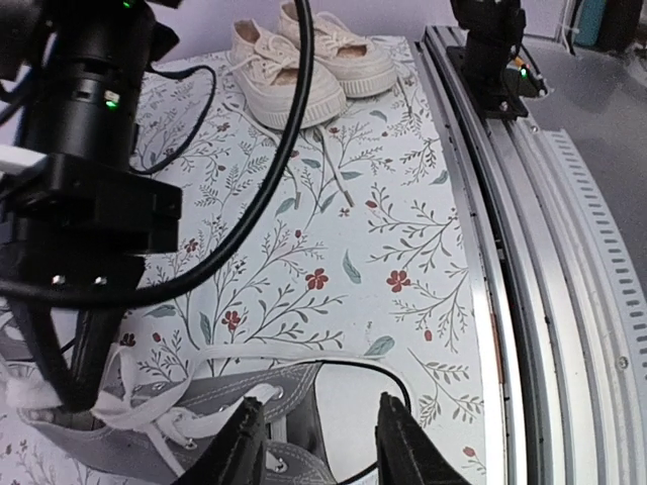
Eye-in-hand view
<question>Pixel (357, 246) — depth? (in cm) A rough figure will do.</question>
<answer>28</answer>
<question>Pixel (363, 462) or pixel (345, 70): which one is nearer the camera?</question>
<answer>pixel (363, 462)</answer>
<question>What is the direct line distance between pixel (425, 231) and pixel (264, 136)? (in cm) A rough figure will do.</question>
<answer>22</answer>
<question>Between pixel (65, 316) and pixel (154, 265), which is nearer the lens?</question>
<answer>pixel (65, 316)</answer>
